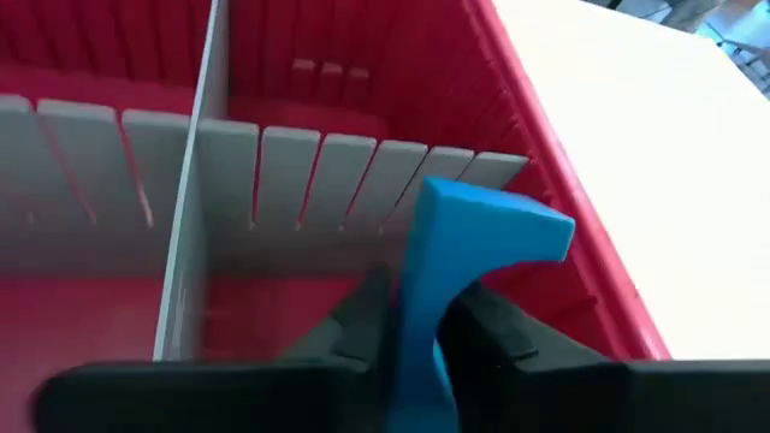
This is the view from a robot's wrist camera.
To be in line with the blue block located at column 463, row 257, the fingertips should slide 0.006 meters right.
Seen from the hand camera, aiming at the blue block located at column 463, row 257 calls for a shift up.
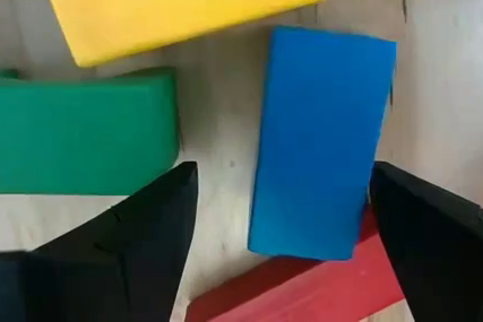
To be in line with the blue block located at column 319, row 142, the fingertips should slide 0.005 meters right.
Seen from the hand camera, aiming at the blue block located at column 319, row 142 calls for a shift up.
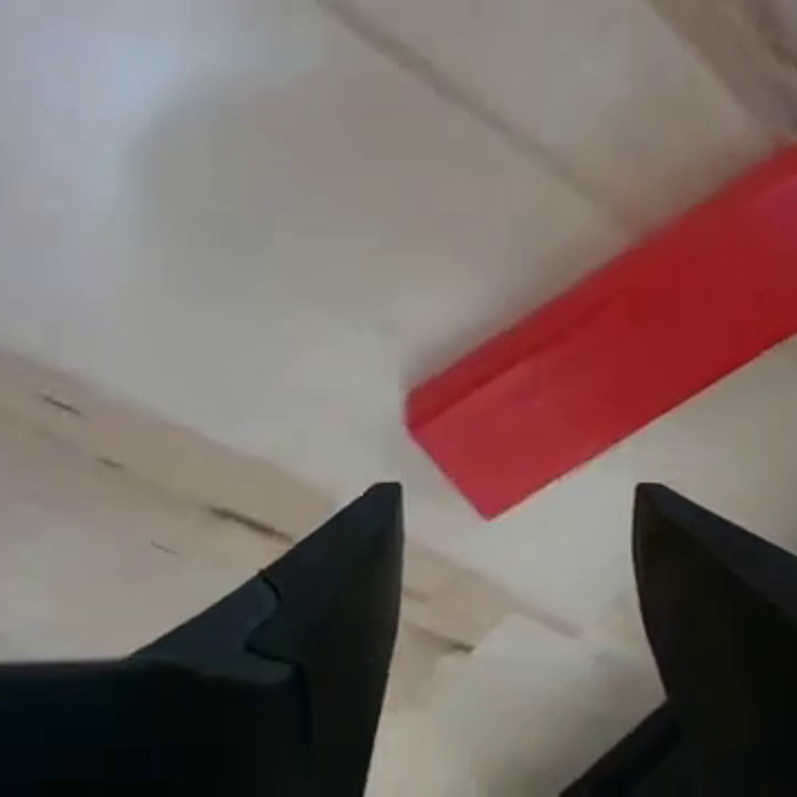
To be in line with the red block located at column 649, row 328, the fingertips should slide 0.025 meters right.
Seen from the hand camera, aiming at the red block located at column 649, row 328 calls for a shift up.
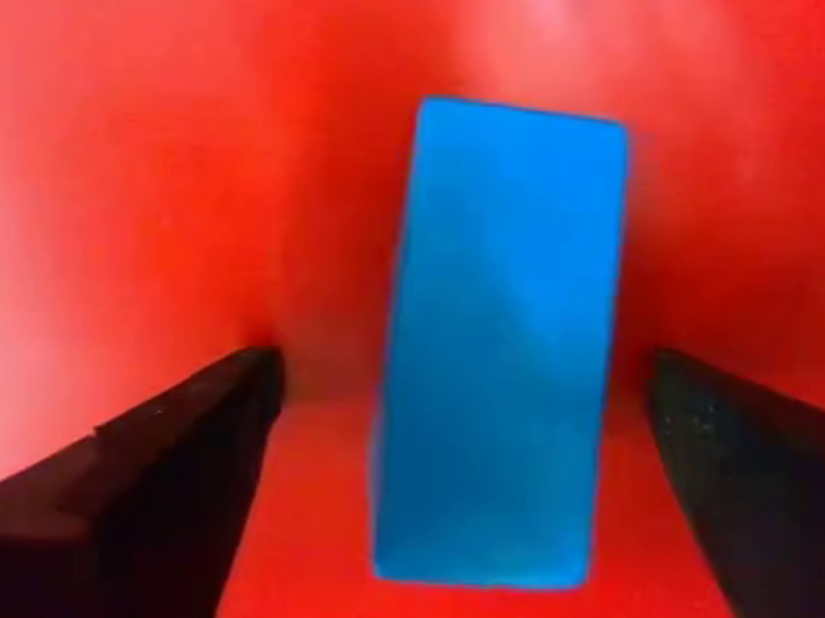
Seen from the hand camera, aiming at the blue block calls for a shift up.
